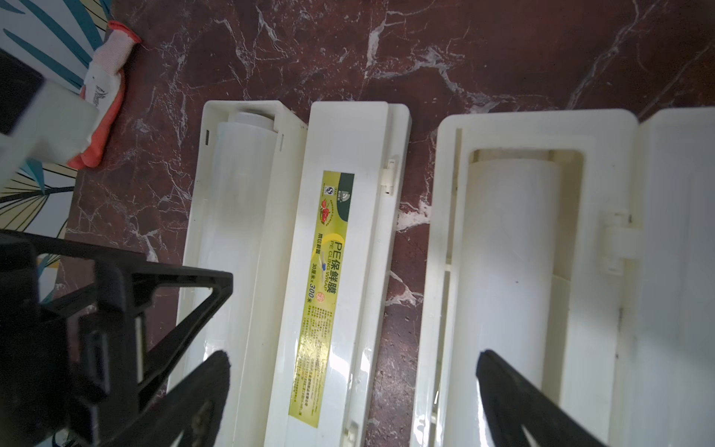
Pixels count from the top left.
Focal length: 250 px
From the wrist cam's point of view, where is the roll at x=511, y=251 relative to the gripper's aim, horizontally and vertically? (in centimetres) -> right by 9 centimetres, then up by 1 centimetre
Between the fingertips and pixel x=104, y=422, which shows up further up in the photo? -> the fingertips
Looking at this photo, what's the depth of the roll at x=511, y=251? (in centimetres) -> around 14 centimetres
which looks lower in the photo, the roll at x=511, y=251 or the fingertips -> the fingertips
